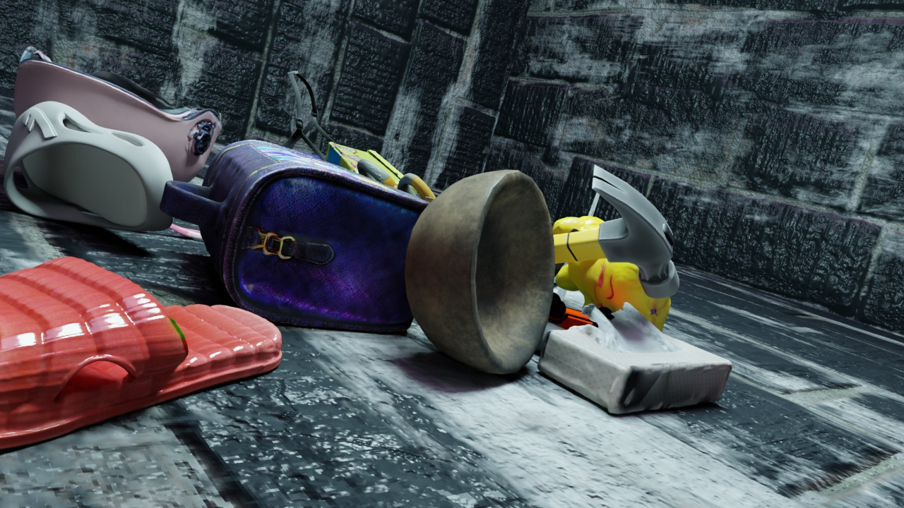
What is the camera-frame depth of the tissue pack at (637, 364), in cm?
58.8
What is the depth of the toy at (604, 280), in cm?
77.2
